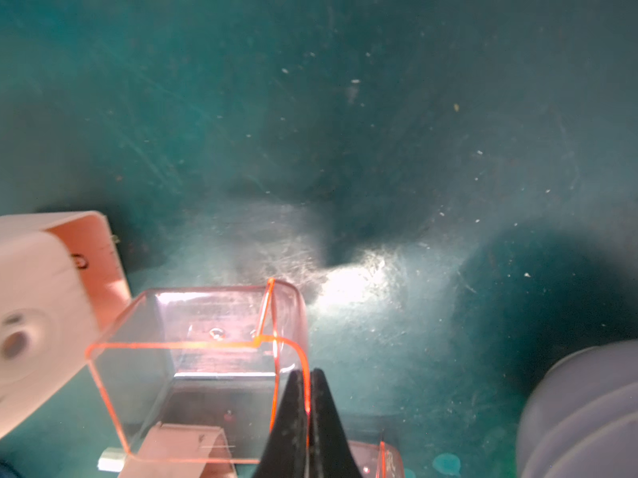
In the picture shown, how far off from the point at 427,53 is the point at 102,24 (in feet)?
0.423

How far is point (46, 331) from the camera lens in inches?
3.46

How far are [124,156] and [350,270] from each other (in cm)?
11.8

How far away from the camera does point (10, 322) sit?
0.078 metres

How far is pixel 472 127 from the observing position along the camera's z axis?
0.358ft

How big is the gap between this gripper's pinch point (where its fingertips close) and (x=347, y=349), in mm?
56

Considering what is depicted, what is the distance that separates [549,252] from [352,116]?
100 millimetres

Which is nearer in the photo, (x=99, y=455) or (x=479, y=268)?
(x=479, y=268)

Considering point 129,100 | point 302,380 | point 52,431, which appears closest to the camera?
point 302,380

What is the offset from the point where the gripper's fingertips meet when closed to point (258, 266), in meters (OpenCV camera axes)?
(-0.023, -0.037, 0.037)

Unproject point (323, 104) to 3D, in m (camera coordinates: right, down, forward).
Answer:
(0.002, -0.050, 0.108)

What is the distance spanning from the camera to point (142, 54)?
0.341 ft

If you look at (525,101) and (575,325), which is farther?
(575,325)

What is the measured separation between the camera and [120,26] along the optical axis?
10.1 cm

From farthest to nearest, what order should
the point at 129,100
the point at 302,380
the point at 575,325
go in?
the point at 575,325 → the point at 129,100 → the point at 302,380

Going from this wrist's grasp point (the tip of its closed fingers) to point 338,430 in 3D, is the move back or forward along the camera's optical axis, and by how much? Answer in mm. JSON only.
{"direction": "back", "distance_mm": 26}

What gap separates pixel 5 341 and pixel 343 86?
142mm

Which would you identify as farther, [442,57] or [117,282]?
[117,282]

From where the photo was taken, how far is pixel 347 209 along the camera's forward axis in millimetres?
121

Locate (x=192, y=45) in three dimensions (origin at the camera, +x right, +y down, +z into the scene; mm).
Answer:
(-51, -72, 102)

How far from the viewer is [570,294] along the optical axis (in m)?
0.129

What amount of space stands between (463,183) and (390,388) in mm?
107

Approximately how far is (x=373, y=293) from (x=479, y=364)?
0.215ft

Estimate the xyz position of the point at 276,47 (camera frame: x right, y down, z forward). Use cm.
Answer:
(-1.7, -6.9, 10.2)

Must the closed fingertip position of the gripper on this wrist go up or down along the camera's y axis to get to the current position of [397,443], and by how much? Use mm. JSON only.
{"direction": "down", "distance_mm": 65}

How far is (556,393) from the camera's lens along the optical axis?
11.3cm

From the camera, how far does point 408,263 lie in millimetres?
128
